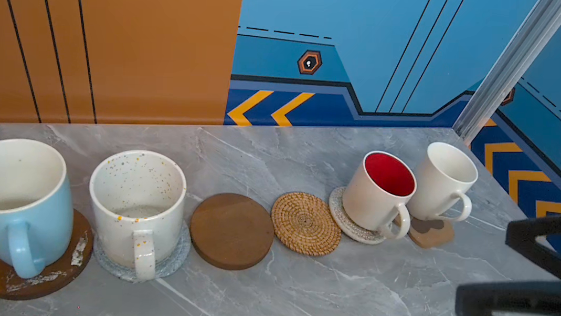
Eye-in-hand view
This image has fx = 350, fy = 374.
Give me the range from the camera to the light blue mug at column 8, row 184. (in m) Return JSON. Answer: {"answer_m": 0.338}
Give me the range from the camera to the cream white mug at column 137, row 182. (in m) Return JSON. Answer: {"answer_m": 0.406}
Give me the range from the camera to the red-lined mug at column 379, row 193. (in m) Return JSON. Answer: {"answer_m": 0.478}
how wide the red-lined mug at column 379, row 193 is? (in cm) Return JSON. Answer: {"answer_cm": 8.0}
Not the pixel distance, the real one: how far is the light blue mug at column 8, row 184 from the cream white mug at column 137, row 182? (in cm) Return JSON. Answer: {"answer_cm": 11.5}
